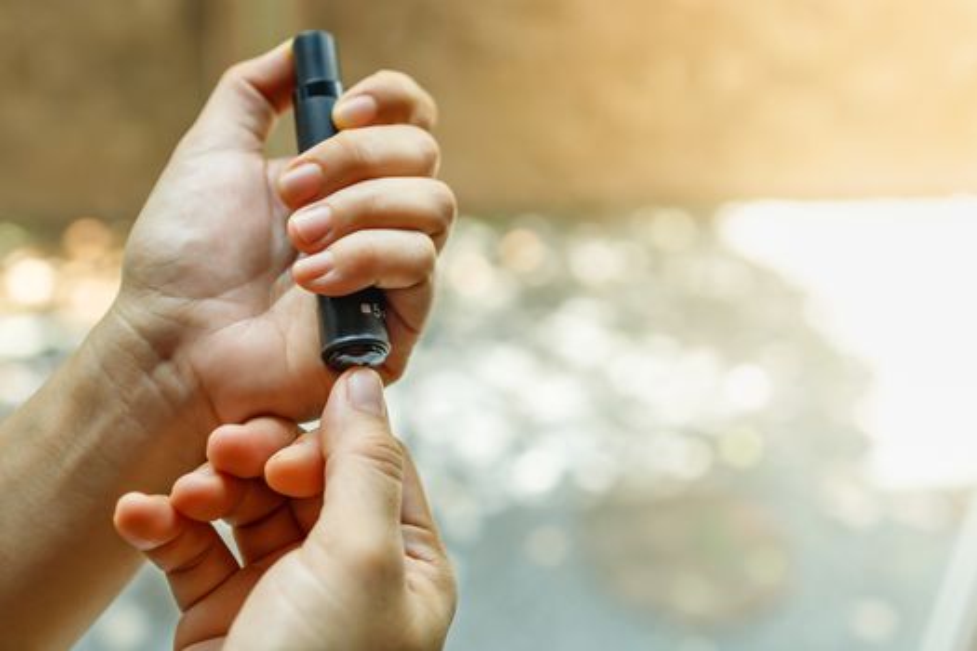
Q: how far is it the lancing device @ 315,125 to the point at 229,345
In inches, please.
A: 3.0in
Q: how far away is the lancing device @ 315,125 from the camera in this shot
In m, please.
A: 0.499m
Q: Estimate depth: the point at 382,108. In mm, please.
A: 506mm
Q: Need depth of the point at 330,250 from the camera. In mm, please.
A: 473mm
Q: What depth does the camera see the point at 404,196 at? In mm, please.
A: 492mm
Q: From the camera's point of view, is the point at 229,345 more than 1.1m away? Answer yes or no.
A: no
